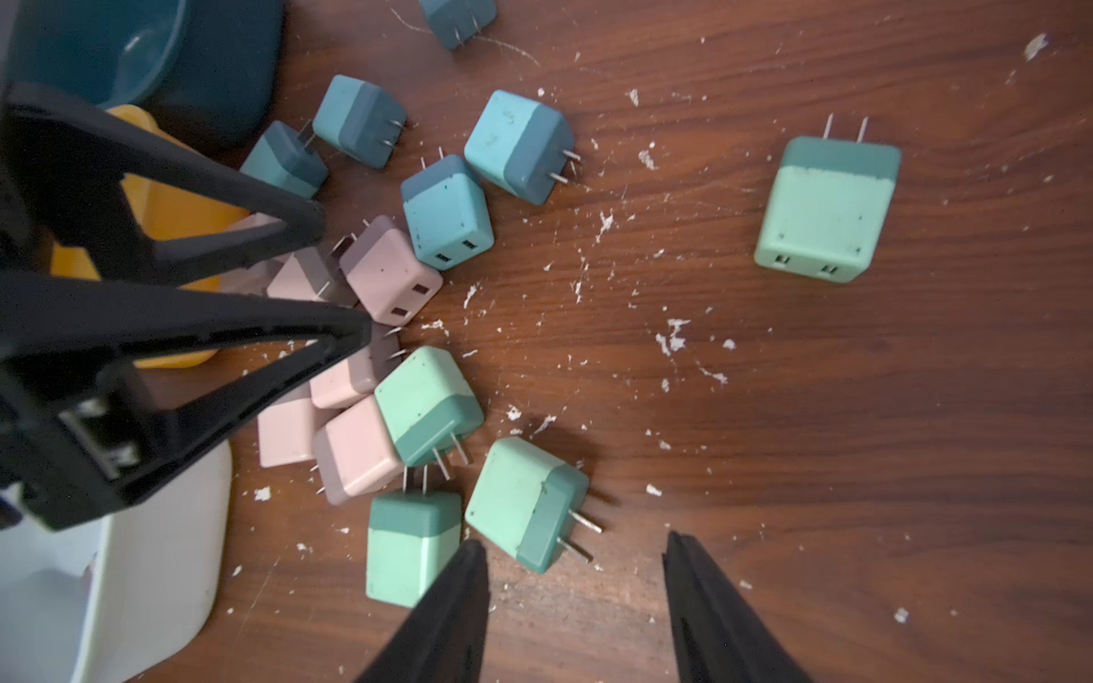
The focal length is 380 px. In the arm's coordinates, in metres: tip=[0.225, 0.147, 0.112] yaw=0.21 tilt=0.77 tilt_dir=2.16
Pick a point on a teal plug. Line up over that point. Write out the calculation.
Teal plug: pixel (833, 188)
Going straight down, the gripper lands at: (634, 505)
Offset right in the image: about 0.092 m
Offset up in the image: about 0.124 m
Image right, in the arm's axes = (cos(yaw), sin(yaw)) = (cos(0.21), sin(0.21)) = (0.978, 0.208)
Image up, in the arm's axes = (-sin(yaw), cos(yaw)) = (-0.208, 0.978)
Move = offset right * image right + offset up * image up = 0.092 * (0.978, 0.208) + 0.124 * (-0.208, 0.978) = (0.064, 0.140) m
Target = tip + move = (0.225, 0.147) + (0.064, 0.140) = (0.289, 0.287) m
Distance to move = sqrt(0.064^2 + 0.140^2) = 0.154 m
Lined up before moving (within 0.02 m)? 0.154 >= 0.02, so no
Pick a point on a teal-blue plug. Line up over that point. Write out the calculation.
Teal-blue plug: pixel (446, 209)
Going straight down, the gripper lands at: (634, 505)
Offset right in the image: about -0.098 m
Offset up in the image: about 0.150 m
Image right, in the arm's axes = (cos(yaw), sin(yaw)) = (cos(0.21), sin(0.21)) = (0.978, 0.208)
Image up, in the arm's axes = (-sin(yaw), cos(yaw)) = (-0.208, 0.978)
Move = offset right * image right + offset up * image up = -0.098 * (0.978, 0.208) + 0.150 * (-0.208, 0.978) = (-0.127, 0.126) m
Target = tip + move = (0.225, 0.147) + (-0.127, 0.126) = (0.098, 0.273) m
Distance to move = sqrt((-0.127)^2 + 0.126^2) = 0.179 m
Lined up before moving (within 0.02 m)? 0.179 >= 0.02, so no
